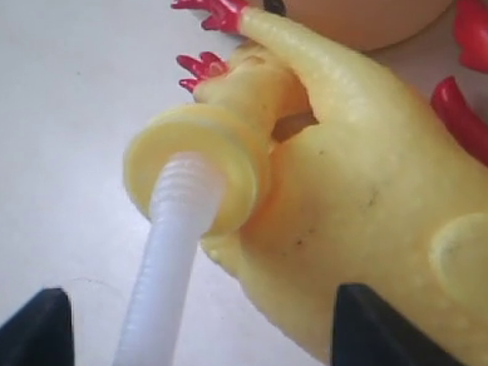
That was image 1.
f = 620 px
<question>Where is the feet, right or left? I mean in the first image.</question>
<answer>right</answer>
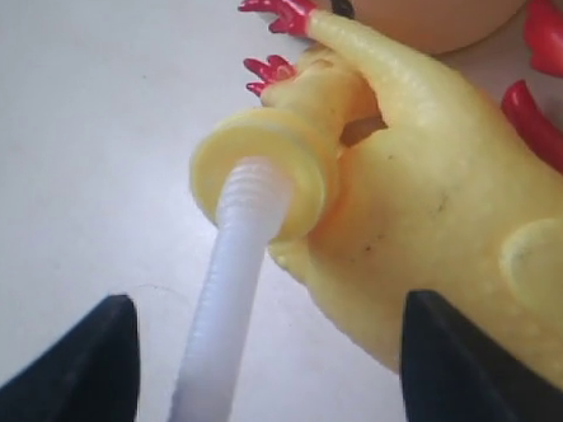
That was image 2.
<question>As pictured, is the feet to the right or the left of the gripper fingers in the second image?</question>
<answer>right</answer>
